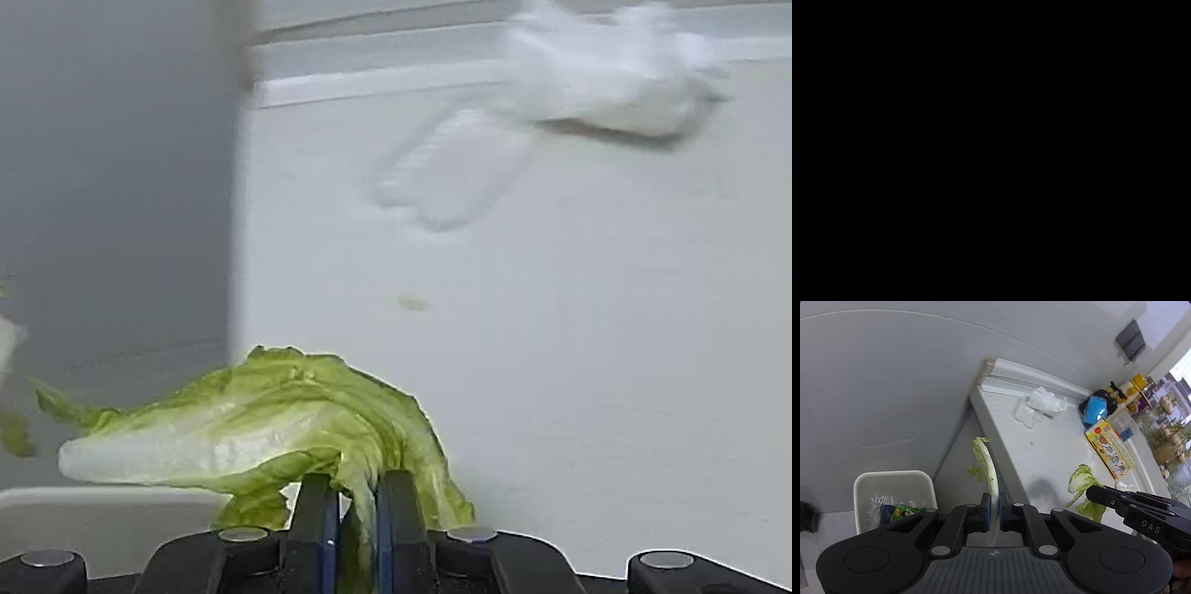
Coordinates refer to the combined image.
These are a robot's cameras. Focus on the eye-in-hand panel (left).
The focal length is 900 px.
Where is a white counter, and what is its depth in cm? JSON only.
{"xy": [726, 349], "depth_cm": 27.4}
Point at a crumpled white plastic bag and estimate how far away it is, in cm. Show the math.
Pixel: (605, 67)
Edge pixels: (606, 131), (614, 12)
Size in the image = √((614 − 606)² + (131 − 12)²) = 119 px
True size ≈ 4.7 cm
Depth = focal length × true size ÷ size in the image = 900 × 4.7 ÷ 119 = 35.5 cm
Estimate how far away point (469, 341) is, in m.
0.288
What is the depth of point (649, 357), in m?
0.276
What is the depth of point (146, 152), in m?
0.424
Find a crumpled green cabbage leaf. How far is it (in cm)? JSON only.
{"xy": [267, 422], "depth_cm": 15.0}
